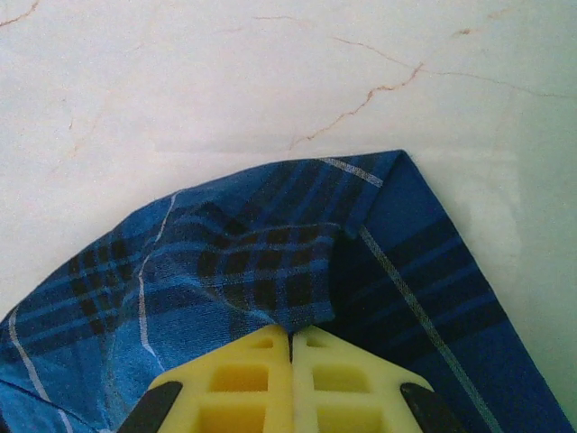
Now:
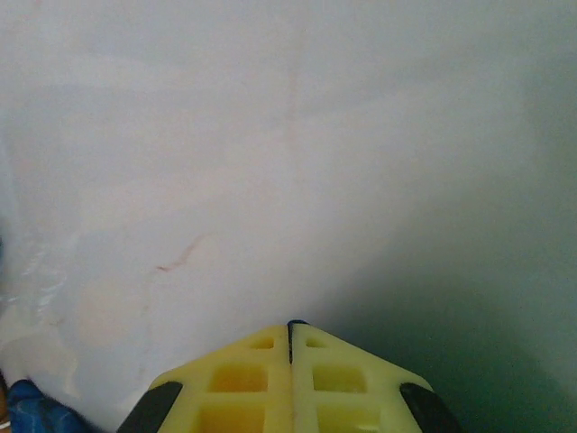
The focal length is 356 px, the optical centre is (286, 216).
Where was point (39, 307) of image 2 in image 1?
out of view
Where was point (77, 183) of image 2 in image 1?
out of view
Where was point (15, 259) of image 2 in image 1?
out of view
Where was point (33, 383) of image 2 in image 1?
out of view
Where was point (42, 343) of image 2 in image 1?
out of view
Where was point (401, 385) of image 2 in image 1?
on the gripper
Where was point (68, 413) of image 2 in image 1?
out of view
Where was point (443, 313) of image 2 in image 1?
hidden
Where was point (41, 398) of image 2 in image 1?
out of view
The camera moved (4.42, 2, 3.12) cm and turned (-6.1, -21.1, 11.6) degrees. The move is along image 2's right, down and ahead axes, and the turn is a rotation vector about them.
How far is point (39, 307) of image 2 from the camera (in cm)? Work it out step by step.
Same point in image 1: out of view, so can't triangulate
Depth by eye ≈ 35.5 cm
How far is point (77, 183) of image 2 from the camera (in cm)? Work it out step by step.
Same point in image 1: out of view, so can't triangulate
Depth by eye ≈ 22.6 cm
